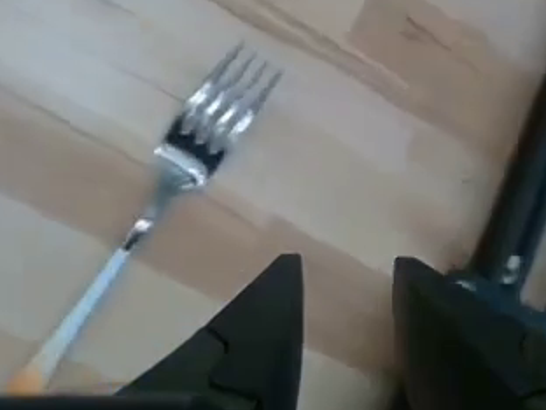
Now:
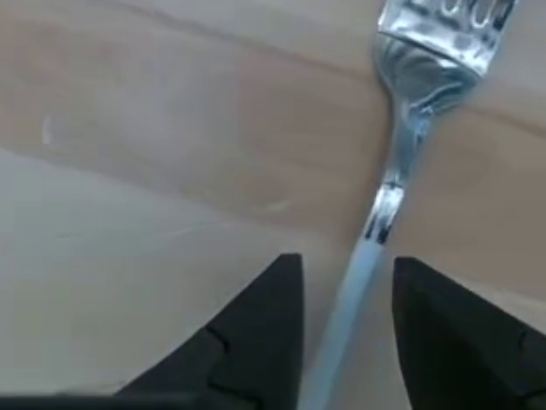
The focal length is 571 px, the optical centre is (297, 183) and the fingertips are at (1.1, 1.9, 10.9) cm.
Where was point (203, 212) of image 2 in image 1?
[40, 217]
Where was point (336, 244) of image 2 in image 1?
[107, 245]
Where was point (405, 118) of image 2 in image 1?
[164, 189]
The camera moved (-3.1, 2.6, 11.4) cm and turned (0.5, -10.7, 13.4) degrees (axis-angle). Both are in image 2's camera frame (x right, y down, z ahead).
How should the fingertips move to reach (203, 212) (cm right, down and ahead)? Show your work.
Match in image 1: (40, 217)
Lens distortion: small
Without the rotation = (40, 217) rotated by (-0.5, 10.7, -13.4) degrees = (173, 263)
Parallax in y = 263 - 212 = 51 px
Pixels from centre = 263 - 183 = 80 px
Depth = (focal length * move down - pixels from centre * move ahead) / parallax = (571 * 2.6 - 80 * 11.4) / 51 = (1484.6 - 912) / 51 = 572.6 / 51 = 11.2 cm
Right of the camera = (x - centre x) * depth / focal length = (203 - 297) * 11.2 / 571 = -1.8 cm
Down from the camera = (y - centre y) * depth / focal length = (212 - 183) * 11.2 / 571 = 0.6 cm
From the fingertips = (right, down, depth) - fingertips = (-1.8, 0.6, 11.2) - (1.1, 1.9, 10.9) = (-2.9, -1.3, 0.3) cm
Between the fingers? maybe
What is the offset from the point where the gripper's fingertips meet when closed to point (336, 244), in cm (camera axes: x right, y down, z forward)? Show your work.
Match in image 1: (107, 245)
Lens distortion: small
Without the rotation = (107, 245) rotated by (-0.5, 10.7, -13.4) degrees = (238, 276)
Parallax in x = 238 - 336 = -98 px
Pixels from centre = 238 - 297 = -59 px
Depth = (focal length * move right - pixels from centre * move ahead) / parallax = (571 * (-3.1) - (-59) * 11.4) / (-98) = (-1770.1 - (-672.6)) / (-98) = -1097.5 / (-98) = 11.2 cm
Right of the camera = (x - centre x) * depth / focal length = (336 - 297) * 11.2 / 571 = 0.8 cm
Down from the camera = (y - centre y) * depth / focal length = (244 - 183) * 11.2 / 571 = 1.2 cm
From the fingertips = (right, down, depth) - fingertips = (0.8, 1.2, 11.2) - (1.1, 1.9, 10.9) = (-0.3, -0.7, 0.3) cm
Between the fingers? yes
